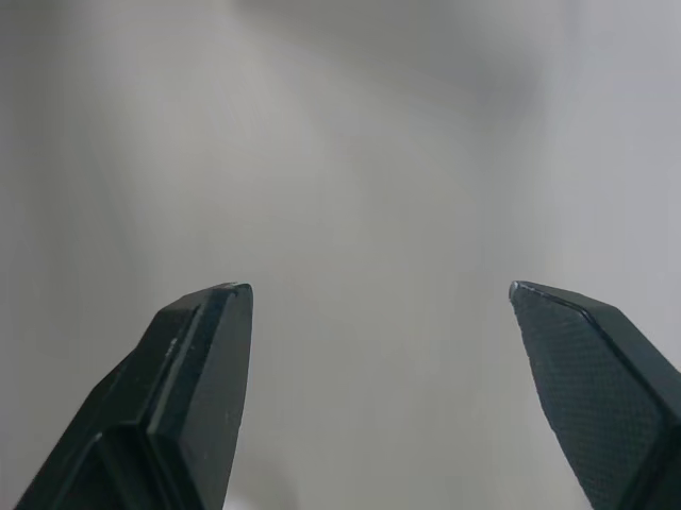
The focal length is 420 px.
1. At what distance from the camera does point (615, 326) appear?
The z-distance from the camera to point (615, 326) is 2.7in.
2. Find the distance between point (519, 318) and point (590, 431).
The distance from point (519, 318) to point (590, 431) is 1.3in.
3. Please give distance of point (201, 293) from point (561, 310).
distance from point (201, 293) to point (561, 310) is roughly 2.8in
